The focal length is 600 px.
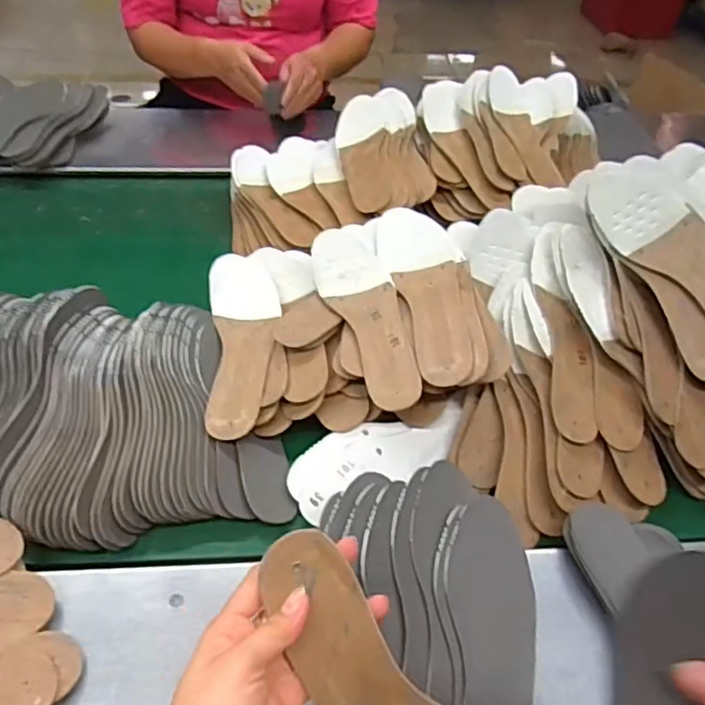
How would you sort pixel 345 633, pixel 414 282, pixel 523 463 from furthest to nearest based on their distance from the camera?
pixel 414 282
pixel 523 463
pixel 345 633

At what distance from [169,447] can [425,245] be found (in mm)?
363

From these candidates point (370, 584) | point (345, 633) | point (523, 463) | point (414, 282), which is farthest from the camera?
point (414, 282)

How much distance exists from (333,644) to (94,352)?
1.352 feet

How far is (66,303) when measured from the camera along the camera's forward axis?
66.9 centimetres

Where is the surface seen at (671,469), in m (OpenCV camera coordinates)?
(0.329, 0.120, 0.620)

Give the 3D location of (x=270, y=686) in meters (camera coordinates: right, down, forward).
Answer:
(-0.045, 0.184, 0.332)

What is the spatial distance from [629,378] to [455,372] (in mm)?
185

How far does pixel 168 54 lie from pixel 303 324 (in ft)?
2.528

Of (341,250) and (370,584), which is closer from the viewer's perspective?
(370,584)

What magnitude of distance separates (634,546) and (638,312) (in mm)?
242

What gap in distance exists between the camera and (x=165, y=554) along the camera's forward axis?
589mm

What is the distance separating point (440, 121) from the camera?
921mm

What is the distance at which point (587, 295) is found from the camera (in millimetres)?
630

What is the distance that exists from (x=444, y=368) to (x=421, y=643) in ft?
0.826

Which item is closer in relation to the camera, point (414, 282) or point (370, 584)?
point (370, 584)

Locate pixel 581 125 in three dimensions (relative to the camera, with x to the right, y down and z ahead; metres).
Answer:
(0.389, -0.385, 1.018)

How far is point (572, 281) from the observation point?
63.2 cm

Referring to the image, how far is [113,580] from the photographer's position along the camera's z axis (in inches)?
20.74

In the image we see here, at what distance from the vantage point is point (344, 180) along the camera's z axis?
0.902 m

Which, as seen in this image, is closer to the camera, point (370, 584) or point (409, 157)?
point (370, 584)

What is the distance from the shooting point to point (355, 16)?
1.214 m

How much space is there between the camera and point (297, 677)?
352 millimetres
